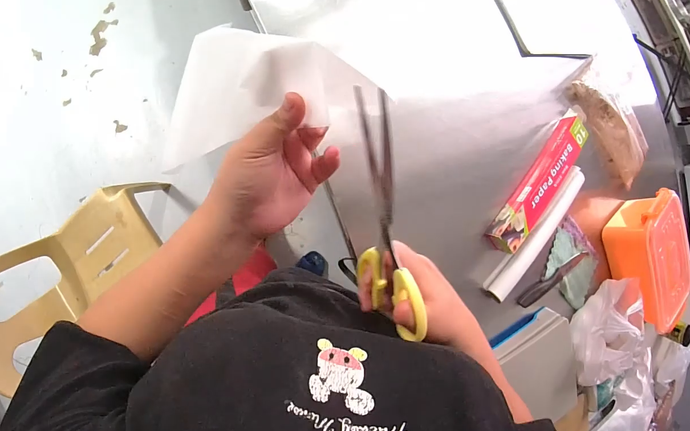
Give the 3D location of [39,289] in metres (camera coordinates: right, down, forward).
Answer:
(-1.452, 0.300, 1.175)

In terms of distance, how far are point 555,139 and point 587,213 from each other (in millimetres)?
178

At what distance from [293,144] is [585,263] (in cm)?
63.6

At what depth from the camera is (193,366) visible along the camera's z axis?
164 millimetres

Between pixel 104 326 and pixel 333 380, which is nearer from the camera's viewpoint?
pixel 333 380

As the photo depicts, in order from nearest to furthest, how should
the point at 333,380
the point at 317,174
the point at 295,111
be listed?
the point at 333,380, the point at 295,111, the point at 317,174

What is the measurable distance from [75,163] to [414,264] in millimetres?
1579

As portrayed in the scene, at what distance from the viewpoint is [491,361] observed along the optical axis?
299mm

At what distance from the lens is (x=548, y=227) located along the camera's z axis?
0.546 meters

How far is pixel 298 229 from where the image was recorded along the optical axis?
130.4 cm

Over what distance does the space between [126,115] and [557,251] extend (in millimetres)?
1551

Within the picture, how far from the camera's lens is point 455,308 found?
29.6 centimetres

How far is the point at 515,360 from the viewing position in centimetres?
47.6

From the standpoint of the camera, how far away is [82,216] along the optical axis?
2.584 feet

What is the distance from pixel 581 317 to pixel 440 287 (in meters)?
0.485

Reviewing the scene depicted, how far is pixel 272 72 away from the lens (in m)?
0.232

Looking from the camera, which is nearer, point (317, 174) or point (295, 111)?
point (295, 111)

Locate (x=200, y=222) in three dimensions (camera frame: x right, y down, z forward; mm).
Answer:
(-109, 3, 250)

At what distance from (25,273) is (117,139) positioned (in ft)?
2.630

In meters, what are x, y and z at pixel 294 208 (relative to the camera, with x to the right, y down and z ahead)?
(-0.038, -0.006, 0.268)

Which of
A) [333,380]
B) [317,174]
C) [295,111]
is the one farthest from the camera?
[317,174]

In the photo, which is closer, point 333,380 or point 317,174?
point 333,380

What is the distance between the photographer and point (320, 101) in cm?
22.3
